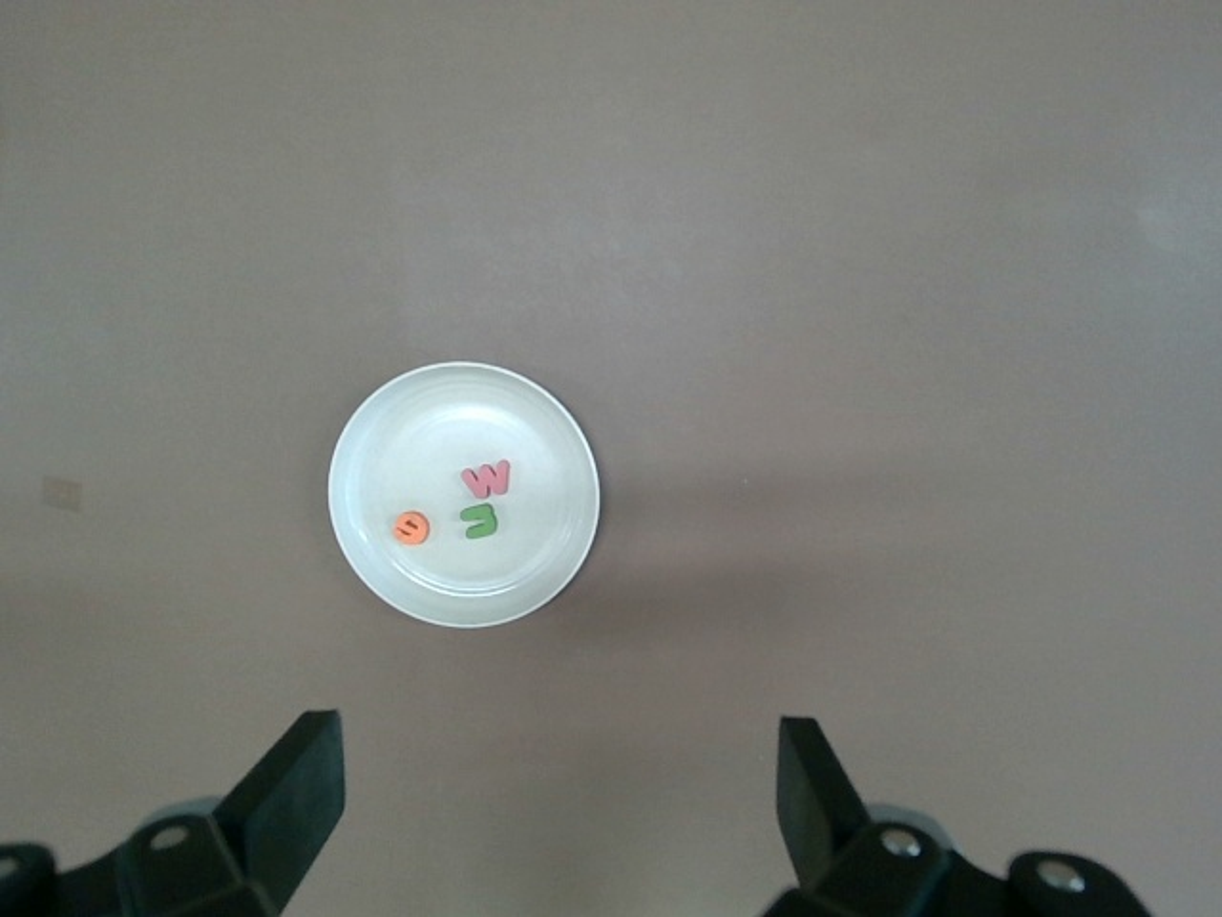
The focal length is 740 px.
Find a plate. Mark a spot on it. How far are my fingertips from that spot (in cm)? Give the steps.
Where the fingertips would meet: at (567, 730), depth ≈ 16.4 cm
Plate: at (464, 472), depth ≈ 55.4 cm
Ahead = object depth - fingertip depth = 55.4 - 16.4 = 39.0 cm
Right of the fingertips ≈ -10.2 cm
Down from the fingertips ≈ -5.1 cm
Straight-line distance = √(ahead² + right² + down²) = √(39.0² + (-10.2)² + (-5.1)²) = 40.6 cm
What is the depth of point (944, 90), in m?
0.52
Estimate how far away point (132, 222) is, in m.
0.54
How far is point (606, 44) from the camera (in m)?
0.52
